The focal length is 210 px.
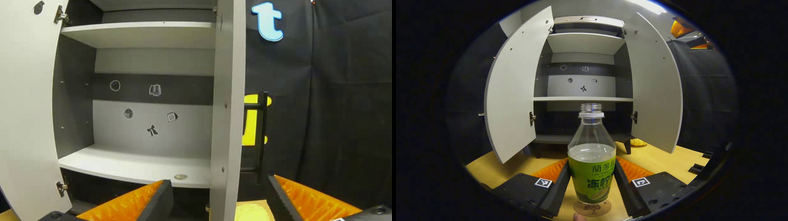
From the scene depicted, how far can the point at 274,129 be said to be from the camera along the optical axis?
44.14 inches

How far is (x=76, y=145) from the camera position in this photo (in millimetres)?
656

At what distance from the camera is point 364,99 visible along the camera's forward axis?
28.98 inches

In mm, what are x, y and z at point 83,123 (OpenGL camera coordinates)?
(-432, -68, -711)

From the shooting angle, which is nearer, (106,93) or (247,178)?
(106,93)

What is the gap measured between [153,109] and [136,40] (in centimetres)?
30.8

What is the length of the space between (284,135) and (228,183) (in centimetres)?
101.3

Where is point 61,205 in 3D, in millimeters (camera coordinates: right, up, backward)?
(-436, -361, -496)

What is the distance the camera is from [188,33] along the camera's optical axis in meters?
0.534

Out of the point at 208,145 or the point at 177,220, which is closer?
the point at 177,220

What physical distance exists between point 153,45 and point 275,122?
81.8 centimetres

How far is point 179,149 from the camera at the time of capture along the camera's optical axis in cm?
80.1

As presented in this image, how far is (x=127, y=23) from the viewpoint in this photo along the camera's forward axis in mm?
470

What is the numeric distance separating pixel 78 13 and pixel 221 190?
0.706 meters

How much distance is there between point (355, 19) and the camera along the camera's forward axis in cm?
73.9

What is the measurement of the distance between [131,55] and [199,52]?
26.8cm

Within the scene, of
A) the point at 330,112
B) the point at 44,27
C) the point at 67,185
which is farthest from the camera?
the point at 330,112

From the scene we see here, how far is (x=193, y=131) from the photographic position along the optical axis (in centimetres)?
79.5

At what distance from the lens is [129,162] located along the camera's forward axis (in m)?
0.647

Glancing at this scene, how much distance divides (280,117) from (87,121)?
0.986m

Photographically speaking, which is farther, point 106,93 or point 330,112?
point 330,112

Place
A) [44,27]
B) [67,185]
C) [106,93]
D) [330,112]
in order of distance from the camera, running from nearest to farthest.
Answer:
[44,27] < [67,185] < [106,93] < [330,112]

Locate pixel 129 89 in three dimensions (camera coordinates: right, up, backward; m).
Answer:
(-0.261, 0.087, -0.777)
